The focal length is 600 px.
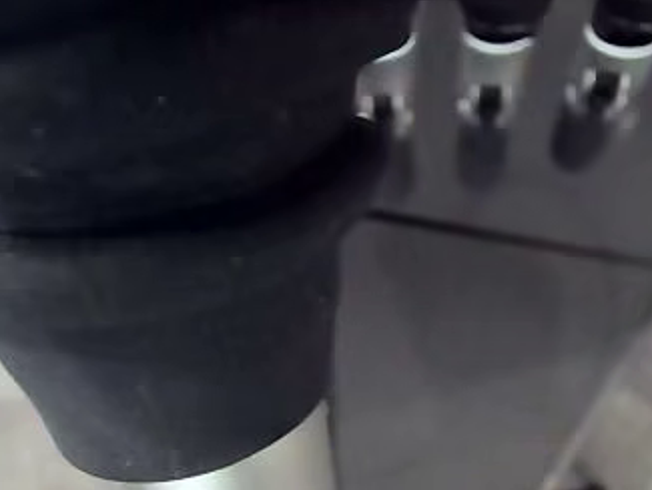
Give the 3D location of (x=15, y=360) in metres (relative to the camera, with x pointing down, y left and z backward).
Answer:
(0.013, 0.034, -0.074)

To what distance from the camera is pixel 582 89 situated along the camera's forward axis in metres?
0.162

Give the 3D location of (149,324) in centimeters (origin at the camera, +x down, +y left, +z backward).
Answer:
(0.8, 1.8, -6.8)

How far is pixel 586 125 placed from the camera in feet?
0.588

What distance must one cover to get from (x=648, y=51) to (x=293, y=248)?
4.38 inches

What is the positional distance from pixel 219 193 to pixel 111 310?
16 mm

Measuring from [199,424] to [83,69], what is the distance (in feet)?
0.149

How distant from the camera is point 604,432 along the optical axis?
2.265 feet

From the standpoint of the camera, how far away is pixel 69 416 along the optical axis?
7.9cm

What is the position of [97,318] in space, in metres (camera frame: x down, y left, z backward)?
(0.007, 0.023, -0.066)

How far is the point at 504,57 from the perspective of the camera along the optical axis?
0.144 metres

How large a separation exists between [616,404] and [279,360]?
0.718 m

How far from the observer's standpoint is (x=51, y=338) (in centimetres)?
7.0

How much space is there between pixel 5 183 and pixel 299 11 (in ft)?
0.099

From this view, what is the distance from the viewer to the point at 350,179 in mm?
70

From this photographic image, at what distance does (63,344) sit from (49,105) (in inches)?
1.15

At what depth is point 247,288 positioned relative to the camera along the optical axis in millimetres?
68

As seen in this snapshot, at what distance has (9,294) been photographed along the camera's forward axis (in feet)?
0.211
